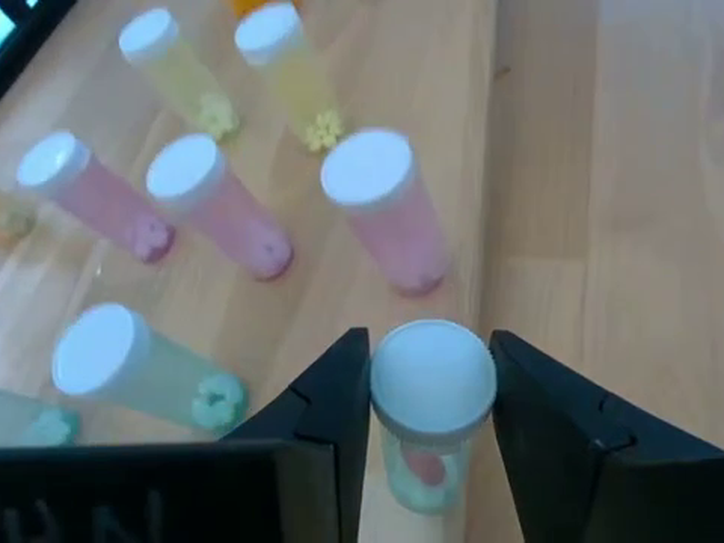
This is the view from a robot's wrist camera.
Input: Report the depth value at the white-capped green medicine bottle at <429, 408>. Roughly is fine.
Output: about 10 centimetres
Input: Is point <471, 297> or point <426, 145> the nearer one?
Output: point <471, 297>
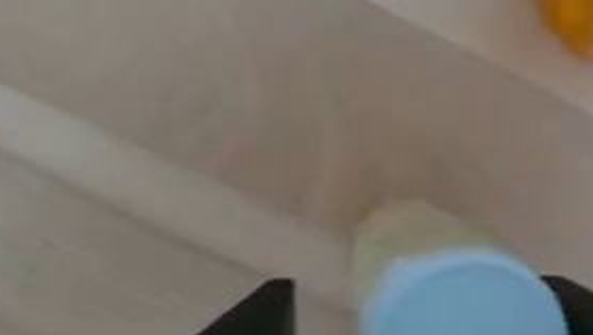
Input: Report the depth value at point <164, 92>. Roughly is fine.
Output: about 15 centimetres
